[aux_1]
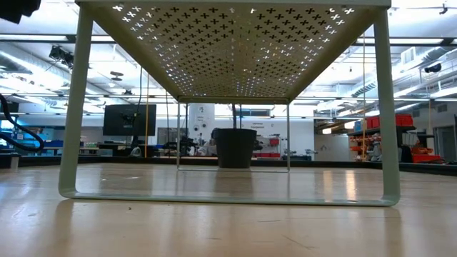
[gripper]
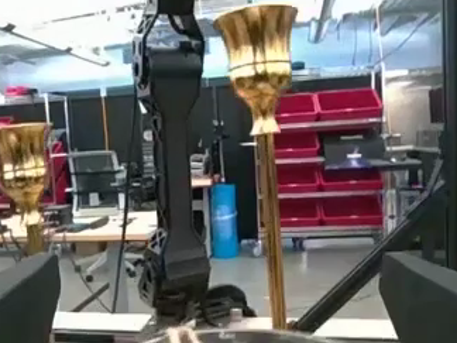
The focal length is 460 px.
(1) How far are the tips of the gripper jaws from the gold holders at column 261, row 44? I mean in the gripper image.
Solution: 10.4 cm.
